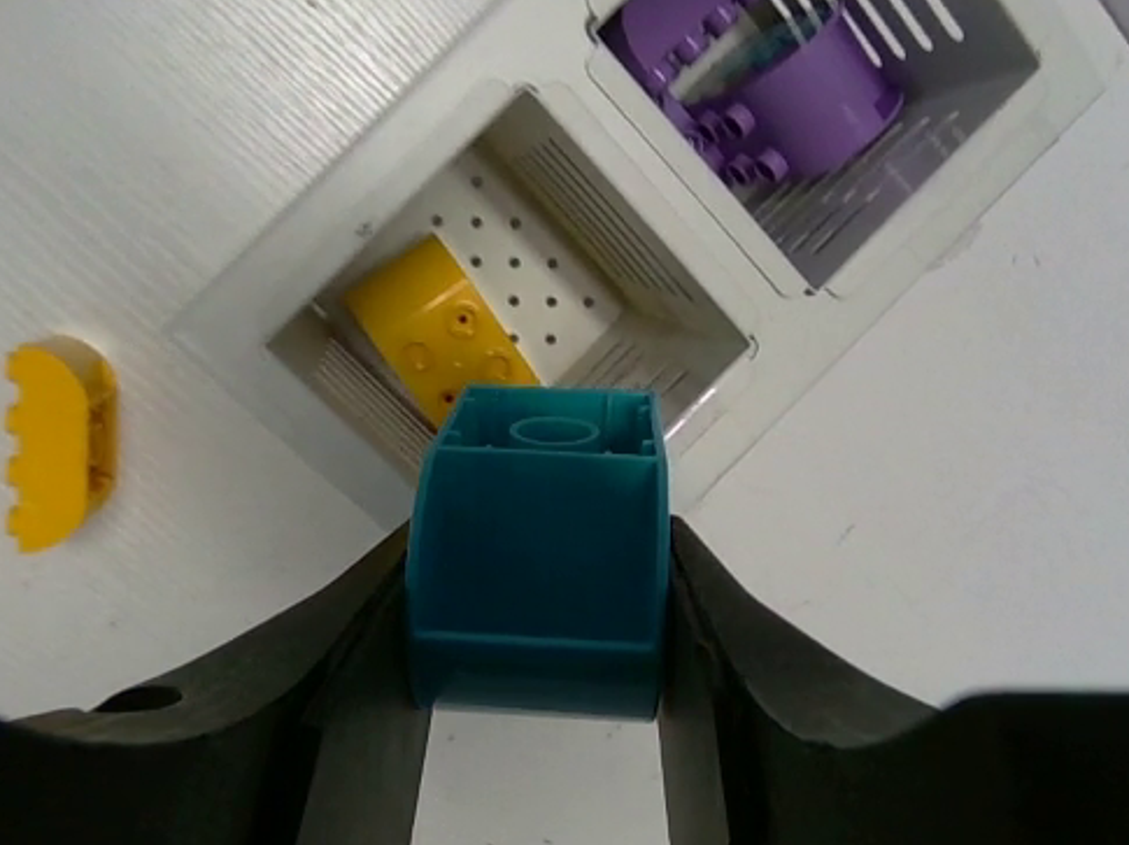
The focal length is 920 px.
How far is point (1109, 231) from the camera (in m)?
0.36
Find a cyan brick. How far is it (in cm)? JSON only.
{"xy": [536, 487], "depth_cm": 11.4}
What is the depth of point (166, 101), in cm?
28.5
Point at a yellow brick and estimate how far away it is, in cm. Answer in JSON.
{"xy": [438, 327], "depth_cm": 25.2}
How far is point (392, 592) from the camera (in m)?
0.11
